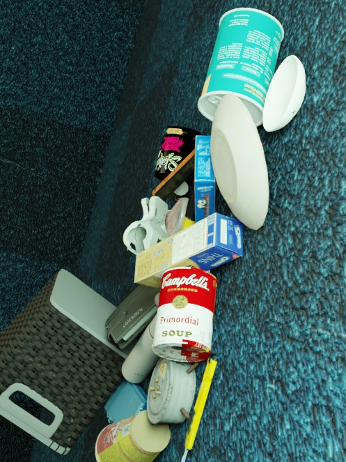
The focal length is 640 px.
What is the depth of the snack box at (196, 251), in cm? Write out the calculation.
Opposite edges: (134, 273), (242, 229)
Actual span across the view ≈ 17.7 cm
Span in pixels = √((242 − 134)² + (273 − 229)²) = 117 px
Distance = focal length × actual span / span in pixels = 640 × 17.7 / 117 = 96.8 cm
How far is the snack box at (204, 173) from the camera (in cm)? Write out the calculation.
Opposite edges: (203, 135), (203, 218)
Actual span across the view ≈ 13.3 cm
Span in pixels = 218 − 135 = 83 px
Distance = focal length × actual span / span in pixels = 640 × 13.3 / 83 = 102.6 cm
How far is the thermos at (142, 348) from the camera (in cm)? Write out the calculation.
Opposite edges: (157, 319), (122, 373)
Actual span across the view ≈ 11.9 cm
Span in pixels = √((157 − 122)² + (373 − 319)²) = 64 px
Distance = focal length × actual span / span in pixels = 640 × 11.9 / 64 = 119.0 cm
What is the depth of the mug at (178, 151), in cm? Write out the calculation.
Opposite edges: (185, 127), (161, 180)
Actual span across the view ≈ 11.6 cm
Span in pixels = √((185 − 161)² + (180 − 127)²) = 58 px
Distance = focal length × actual span / span in pixels = 640 × 11.6 / 58 = 128.0 cm
